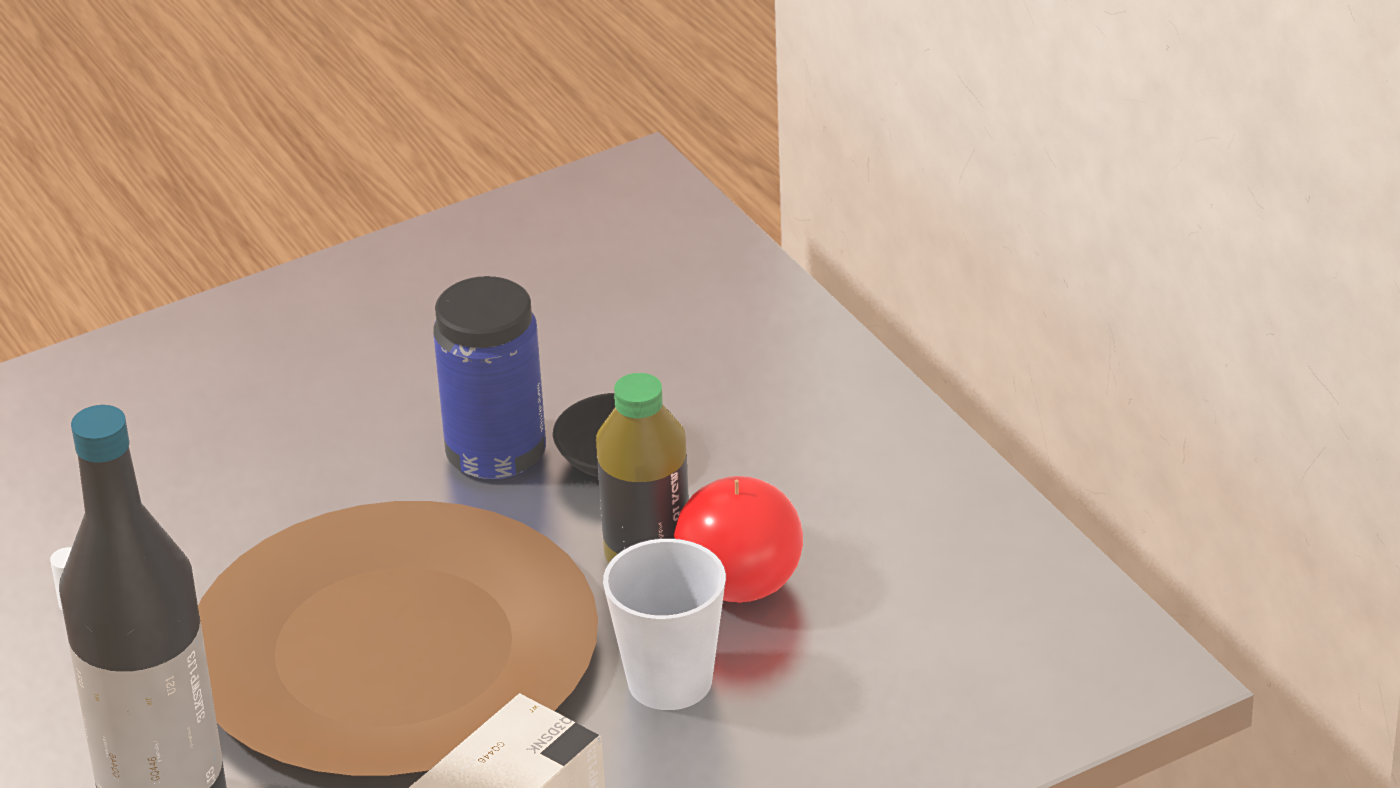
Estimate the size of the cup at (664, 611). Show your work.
True size ≈ 10.4 cm
Edges: (664, 539), (664, 709)
Size in the image = 709 - 539 = 170 px
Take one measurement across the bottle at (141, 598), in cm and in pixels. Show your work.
True size ≈ 7.5 cm
Edges: (63, 612), (195, 590)
Size in the image = √((195 - 63)² + (612 - 590)²) = 134 px
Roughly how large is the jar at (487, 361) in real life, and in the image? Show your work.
True size ≈ 13.6 cm
Edges: (480, 276), (498, 478)
Size in the image = √((498 - 480)² + (478 - 276)²) = 203 px
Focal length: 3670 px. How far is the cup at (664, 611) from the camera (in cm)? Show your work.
Depth = focal length × true size / size in the image = 3670 × 10.4 / 170 = 224.5 cm
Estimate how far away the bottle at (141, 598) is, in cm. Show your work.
Depth = focal length × true size / size in the image = 3670 × 7.5 / 134 = 205.4 cm
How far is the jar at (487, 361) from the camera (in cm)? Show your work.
Depth = focal length × true size / size in the image = 3670 × 13.6 / 203 = 245.9 cm
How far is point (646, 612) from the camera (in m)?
2.281
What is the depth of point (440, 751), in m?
2.223
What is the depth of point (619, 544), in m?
2.353
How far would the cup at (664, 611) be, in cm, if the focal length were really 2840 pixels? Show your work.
Depth = focal length × true size / size in the image = 2840 × 10.4 / 170 = 173.7 cm
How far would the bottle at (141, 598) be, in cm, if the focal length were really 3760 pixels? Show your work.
Depth = focal length × true size / size in the image = 3760 × 7.5 / 134 = 210.4 cm
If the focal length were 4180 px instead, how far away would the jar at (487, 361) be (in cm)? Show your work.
Depth = focal length × true size / size in the image = 4180 × 13.6 / 203 = 280.0 cm
